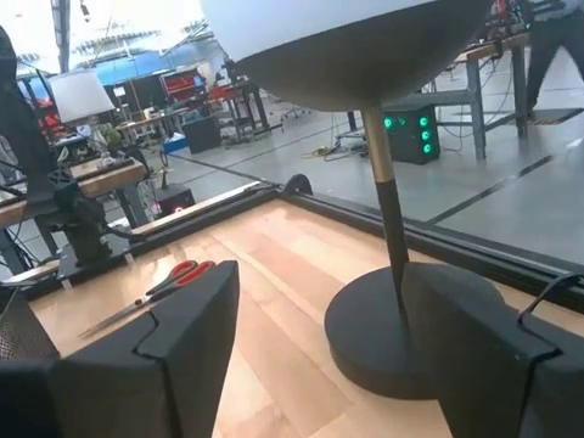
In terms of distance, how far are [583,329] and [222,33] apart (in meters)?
0.354

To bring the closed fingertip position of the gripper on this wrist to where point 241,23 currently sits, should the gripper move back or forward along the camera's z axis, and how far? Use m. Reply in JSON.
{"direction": "forward", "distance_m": 0.127}

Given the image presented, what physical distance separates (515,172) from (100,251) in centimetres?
289.2

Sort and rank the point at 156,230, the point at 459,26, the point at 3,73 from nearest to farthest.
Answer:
the point at 459,26
the point at 3,73
the point at 156,230

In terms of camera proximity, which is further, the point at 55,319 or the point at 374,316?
the point at 55,319

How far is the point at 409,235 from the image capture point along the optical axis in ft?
1.667

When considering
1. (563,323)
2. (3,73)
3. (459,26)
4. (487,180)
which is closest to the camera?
(459,26)

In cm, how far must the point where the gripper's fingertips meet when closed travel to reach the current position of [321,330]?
30.7

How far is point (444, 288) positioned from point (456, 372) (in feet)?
0.058

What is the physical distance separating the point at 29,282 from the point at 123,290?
0.709 feet

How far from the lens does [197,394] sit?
71 mm

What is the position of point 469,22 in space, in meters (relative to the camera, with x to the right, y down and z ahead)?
(0.099, -0.110, 0.220)

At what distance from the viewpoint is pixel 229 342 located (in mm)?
92

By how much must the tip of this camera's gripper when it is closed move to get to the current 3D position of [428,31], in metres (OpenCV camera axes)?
(0.064, -0.120, 0.103)

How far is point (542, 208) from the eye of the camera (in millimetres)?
2239

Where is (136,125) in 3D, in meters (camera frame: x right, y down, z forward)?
(-1.826, -1.097, 4.617)

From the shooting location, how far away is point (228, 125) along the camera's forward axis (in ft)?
17.886

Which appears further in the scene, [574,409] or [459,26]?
[459,26]

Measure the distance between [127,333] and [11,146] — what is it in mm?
700

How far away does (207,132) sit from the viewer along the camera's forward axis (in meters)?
5.218

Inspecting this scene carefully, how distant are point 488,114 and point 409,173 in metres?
1.134

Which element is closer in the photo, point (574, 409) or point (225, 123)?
point (574, 409)

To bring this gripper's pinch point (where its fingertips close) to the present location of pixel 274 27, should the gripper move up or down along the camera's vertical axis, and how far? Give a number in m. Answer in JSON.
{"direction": "up", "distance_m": 0.127}

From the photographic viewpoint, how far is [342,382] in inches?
13.00

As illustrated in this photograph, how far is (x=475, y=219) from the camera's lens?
231.5cm

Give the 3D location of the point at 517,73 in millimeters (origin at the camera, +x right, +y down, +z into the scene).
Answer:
(1988, -1281, 3449)

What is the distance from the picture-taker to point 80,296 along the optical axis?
0.633 meters
